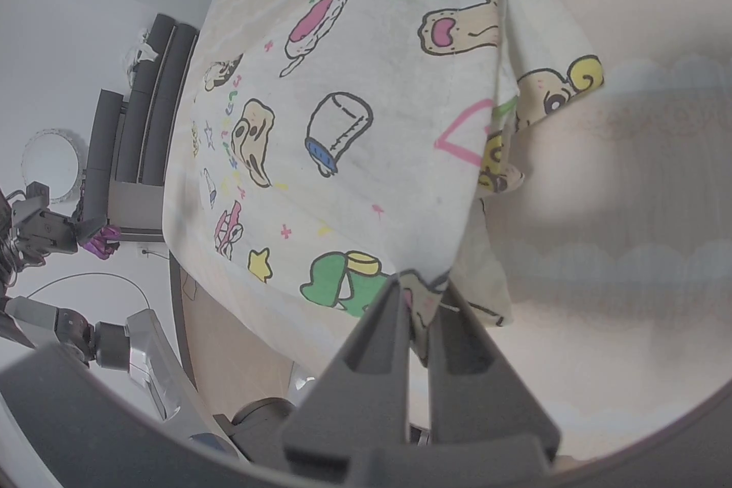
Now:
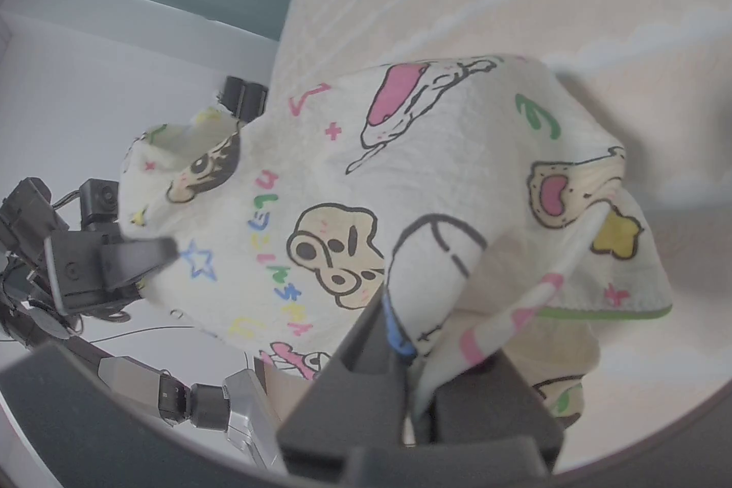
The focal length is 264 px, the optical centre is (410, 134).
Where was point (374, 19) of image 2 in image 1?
out of view
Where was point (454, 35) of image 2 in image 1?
out of view
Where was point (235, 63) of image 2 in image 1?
out of view
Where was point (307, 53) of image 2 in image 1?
out of view
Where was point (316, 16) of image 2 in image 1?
out of view
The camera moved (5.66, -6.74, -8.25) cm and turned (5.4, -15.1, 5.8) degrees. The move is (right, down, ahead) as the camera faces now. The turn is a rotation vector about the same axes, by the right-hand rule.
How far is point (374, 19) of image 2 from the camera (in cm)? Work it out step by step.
Same point in image 1: out of view, so can't triangulate
Depth ≈ 33.0 cm
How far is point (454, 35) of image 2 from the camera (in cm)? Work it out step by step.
Same point in image 1: out of view, so can't triangulate
Depth ≈ 21.2 cm
